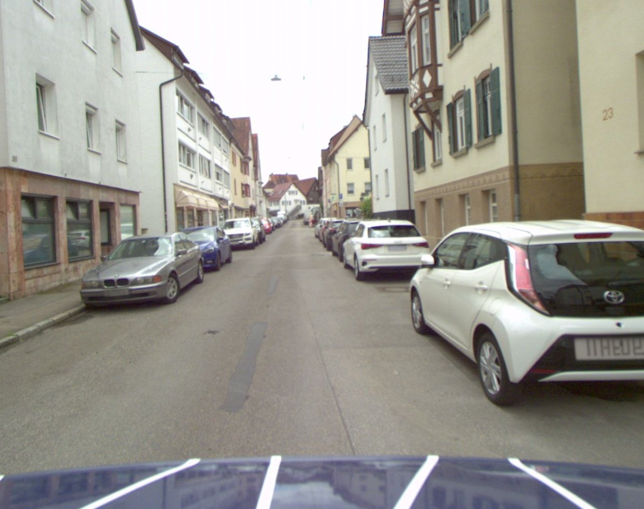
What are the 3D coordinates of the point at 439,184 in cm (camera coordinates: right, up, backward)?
(412, 254, -1698)

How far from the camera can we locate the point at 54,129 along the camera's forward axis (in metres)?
11.3

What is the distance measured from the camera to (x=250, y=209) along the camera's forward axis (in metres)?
60.0

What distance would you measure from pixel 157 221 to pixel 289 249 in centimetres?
703

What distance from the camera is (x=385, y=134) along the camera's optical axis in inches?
1008

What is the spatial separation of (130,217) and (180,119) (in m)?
8.85

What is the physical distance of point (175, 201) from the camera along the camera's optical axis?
22.9 metres

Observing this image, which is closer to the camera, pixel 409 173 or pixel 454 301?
pixel 454 301

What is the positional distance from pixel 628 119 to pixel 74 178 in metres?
12.5

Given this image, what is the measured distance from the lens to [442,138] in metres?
16.2

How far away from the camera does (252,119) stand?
64.2m

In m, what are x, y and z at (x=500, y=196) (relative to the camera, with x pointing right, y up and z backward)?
(4.40, 1.47, -12.04)

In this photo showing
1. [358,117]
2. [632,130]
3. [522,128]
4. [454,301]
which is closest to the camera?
[454,301]

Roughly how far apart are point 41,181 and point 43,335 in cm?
515

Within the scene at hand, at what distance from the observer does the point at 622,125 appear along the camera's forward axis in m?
7.49

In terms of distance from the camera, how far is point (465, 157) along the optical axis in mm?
14223

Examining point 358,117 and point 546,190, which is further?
point 358,117

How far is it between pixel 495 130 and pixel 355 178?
45.3 m

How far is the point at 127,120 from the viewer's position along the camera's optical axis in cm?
1639

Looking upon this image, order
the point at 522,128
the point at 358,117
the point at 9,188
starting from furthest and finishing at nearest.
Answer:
the point at 358,117
the point at 522,128
the point at 9,188

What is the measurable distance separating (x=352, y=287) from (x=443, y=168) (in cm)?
748

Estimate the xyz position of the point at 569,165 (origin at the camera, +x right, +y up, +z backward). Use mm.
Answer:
(5741, 2128, -11445)

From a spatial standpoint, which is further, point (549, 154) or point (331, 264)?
point (331, 264)
